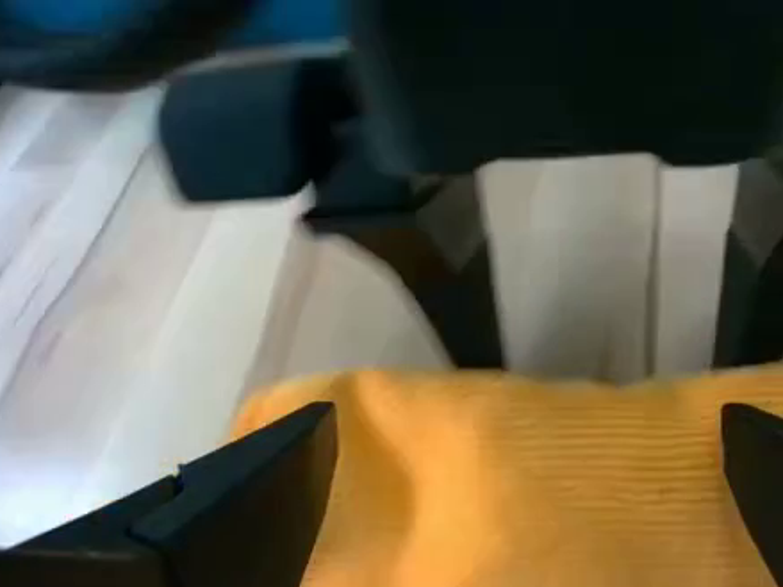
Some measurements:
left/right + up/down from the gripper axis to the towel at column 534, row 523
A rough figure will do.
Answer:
Right 1 mm, then down 20 mm.
